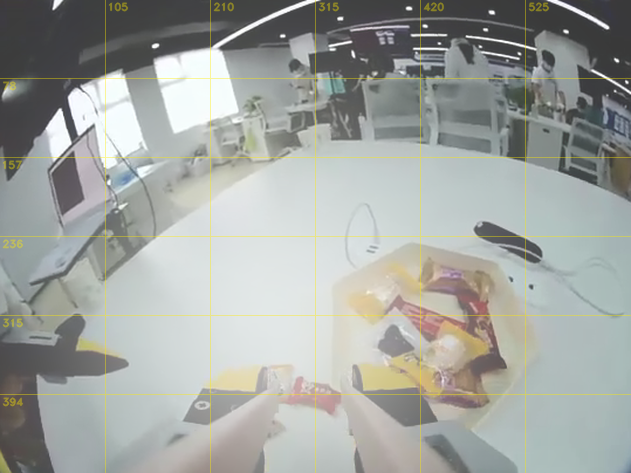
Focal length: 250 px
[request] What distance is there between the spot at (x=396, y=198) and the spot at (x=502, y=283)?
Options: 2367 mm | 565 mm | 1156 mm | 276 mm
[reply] 276 mm
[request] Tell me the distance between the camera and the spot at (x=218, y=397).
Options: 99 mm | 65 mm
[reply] 65 mm
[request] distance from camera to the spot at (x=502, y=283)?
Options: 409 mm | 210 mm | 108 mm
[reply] 210 mm
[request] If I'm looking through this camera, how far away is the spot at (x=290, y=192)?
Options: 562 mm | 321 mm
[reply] 562 mm
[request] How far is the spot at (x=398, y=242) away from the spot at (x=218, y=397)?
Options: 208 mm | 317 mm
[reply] 317 mm
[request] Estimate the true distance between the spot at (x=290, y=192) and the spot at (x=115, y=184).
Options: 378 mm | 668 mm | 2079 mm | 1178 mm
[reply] 2079 mm
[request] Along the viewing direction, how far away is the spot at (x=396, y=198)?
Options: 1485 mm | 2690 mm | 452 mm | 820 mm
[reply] 452 mm
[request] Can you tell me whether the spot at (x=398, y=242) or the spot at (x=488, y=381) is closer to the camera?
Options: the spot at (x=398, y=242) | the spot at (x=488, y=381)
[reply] the spot at (x=488, y=381)
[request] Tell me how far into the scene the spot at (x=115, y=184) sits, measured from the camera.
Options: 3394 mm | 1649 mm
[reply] 1649 mm
